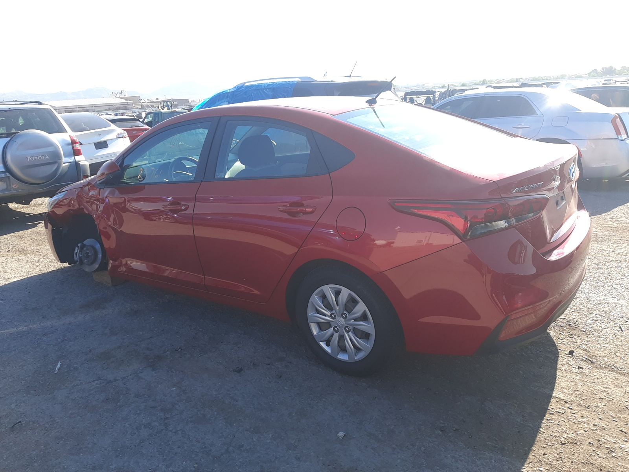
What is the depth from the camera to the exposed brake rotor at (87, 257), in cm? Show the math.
Edges: (89, 238), (89, 272)
Actual size across the view ≈ 28.4 cm
Apparent size = 272 − 238 = 34 px
Focal length ≈ 470 px
Depth = focal length × actual size / apparent size = 470 × 28.4 / 34 = 392.6 cm
